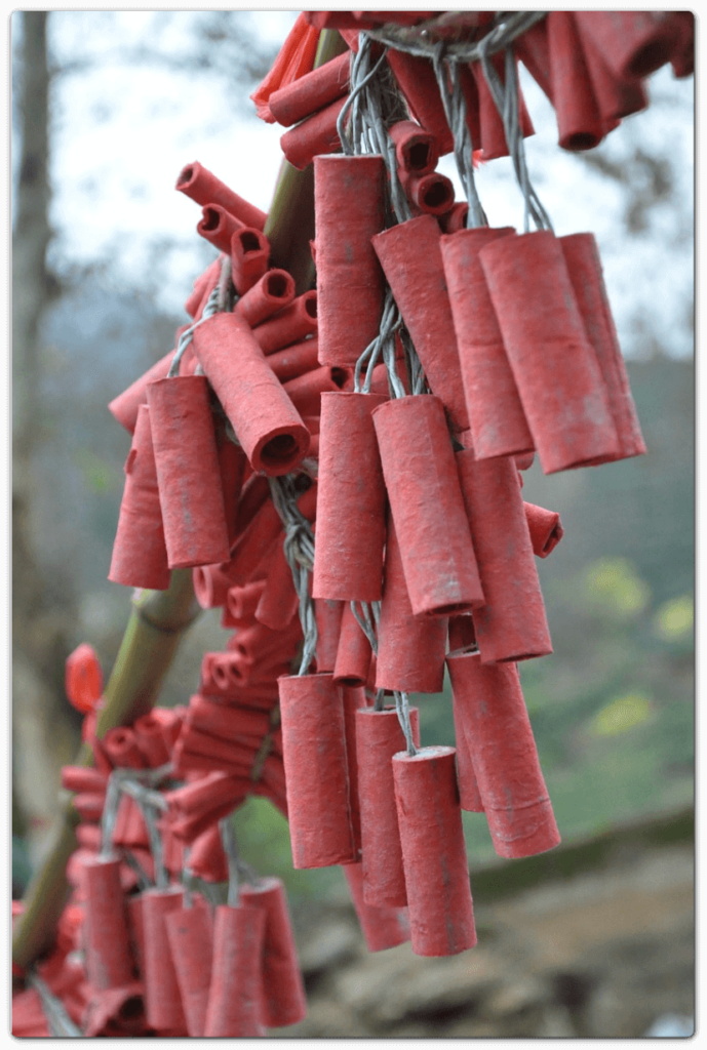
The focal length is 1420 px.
> Please estimate the real-world length of the red paper tube seen at (548, 350), taking its longest visible dimension. [centimetres] Round it.
4 centimetres
> What depth does the camera see the red paper tube seen at (548, 350) at? [centimetres] Round it.
26 centimetres
> Looking at this photo, what's the depth of the green bamboo stalk? [centimetres] Round it.
41 centimetres
